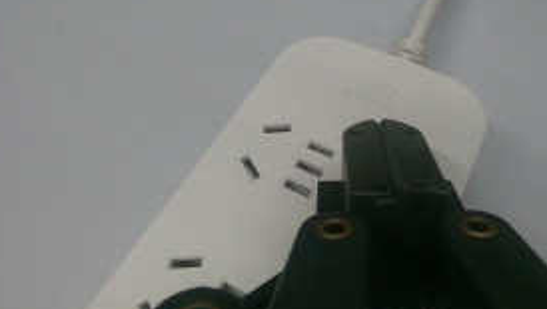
### hey which is further back, the surface at 444,308 or the strip seen at 238,222
the strip seen at 238,222

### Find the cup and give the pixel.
I can't tell, because I don't see any cup.

### Estimate the real-world distance between the surface at 324,84 and the surface at 460,204. Use cm.
around 6.3 centimeters

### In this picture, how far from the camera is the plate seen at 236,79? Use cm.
I can't find the plate in this picture.

